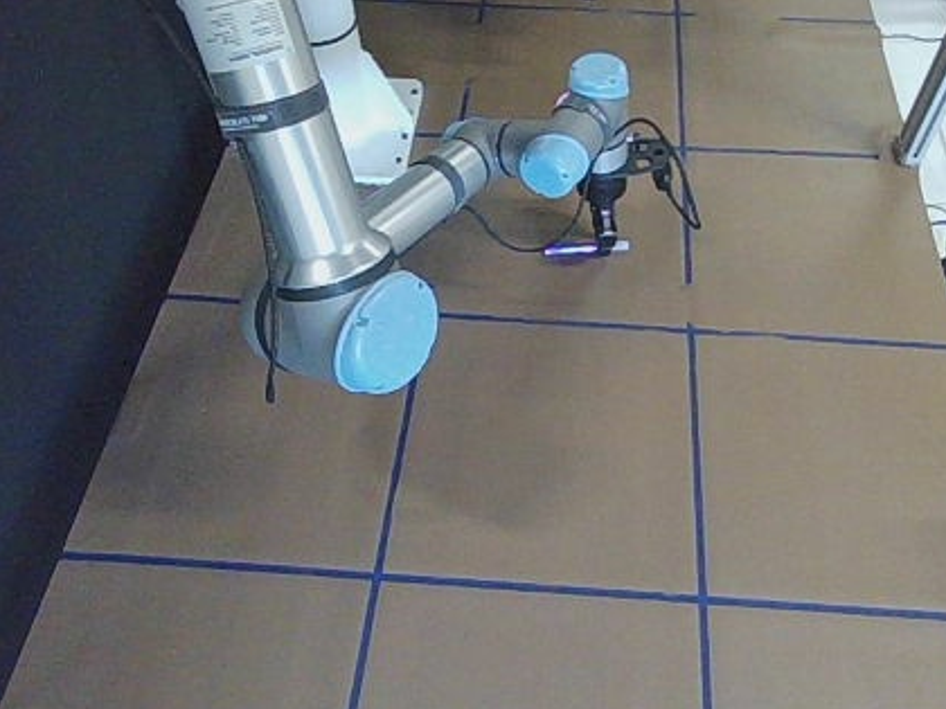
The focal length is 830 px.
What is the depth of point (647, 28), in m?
1.67
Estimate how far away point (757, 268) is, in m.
1.31
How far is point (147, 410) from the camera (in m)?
1.15
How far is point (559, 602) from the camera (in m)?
1.00
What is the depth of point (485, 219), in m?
1.35
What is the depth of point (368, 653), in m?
0.97
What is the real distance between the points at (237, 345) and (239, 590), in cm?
37.3
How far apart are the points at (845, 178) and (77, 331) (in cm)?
124.3
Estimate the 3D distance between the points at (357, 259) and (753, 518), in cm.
62.5
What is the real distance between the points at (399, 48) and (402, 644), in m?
1.14
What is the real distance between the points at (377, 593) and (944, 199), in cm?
123.2
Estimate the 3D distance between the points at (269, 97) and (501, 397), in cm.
59.7
